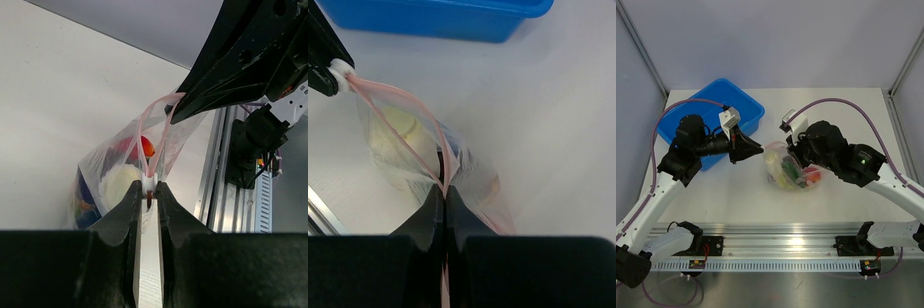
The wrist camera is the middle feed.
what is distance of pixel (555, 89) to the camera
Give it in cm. 51.0 centimeters
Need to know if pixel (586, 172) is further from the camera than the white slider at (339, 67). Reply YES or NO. YES
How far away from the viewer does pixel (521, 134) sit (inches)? 18.9 inches
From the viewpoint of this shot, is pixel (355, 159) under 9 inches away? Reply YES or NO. NO
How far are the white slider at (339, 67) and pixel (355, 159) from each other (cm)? 32.8 centimeters
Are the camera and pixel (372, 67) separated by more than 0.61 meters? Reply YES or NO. NO
